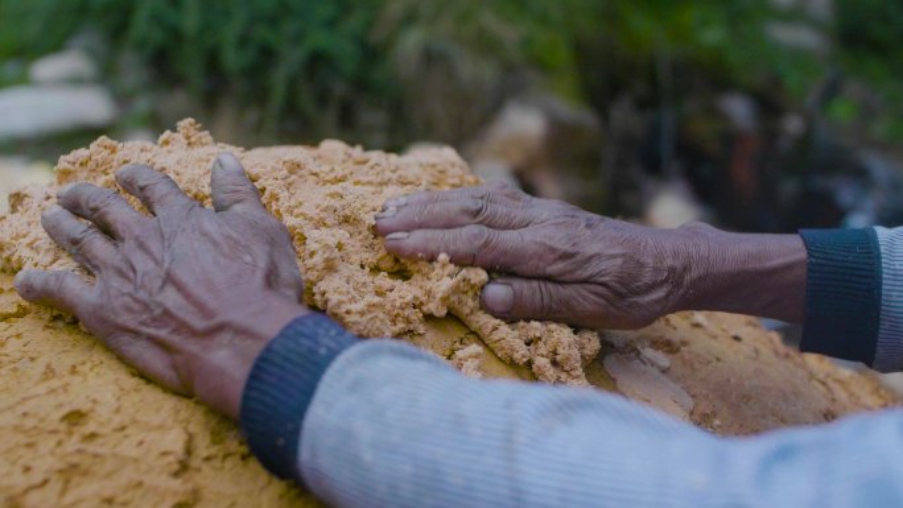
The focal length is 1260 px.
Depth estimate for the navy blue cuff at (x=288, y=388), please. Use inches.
26.1 inches.
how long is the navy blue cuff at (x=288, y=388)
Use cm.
8.5 centimeters.
